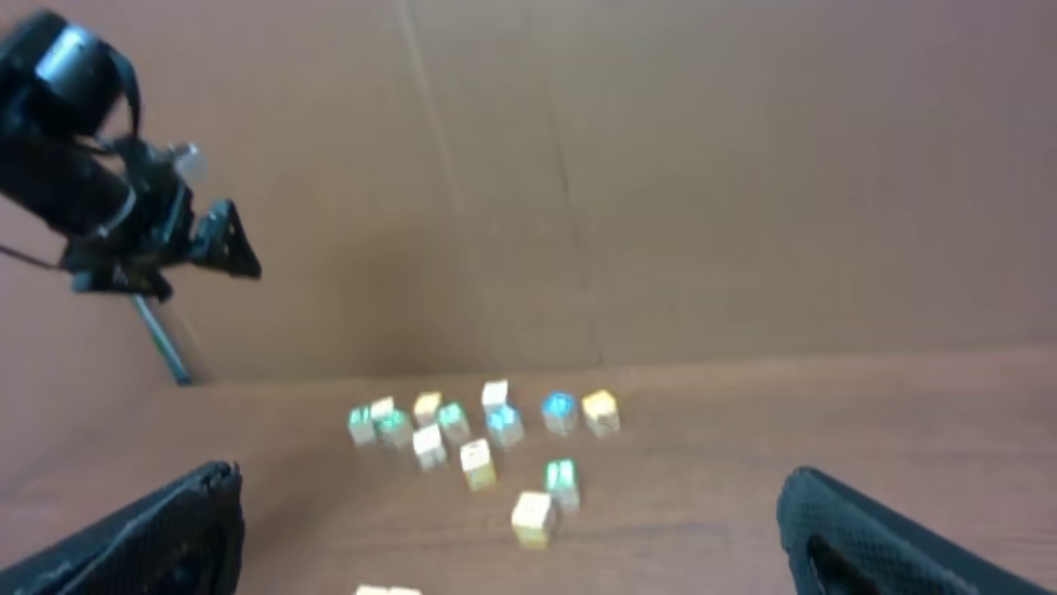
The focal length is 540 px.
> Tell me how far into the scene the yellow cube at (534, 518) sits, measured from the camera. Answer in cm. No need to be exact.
49 cm
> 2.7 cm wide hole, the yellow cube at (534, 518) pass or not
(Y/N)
N
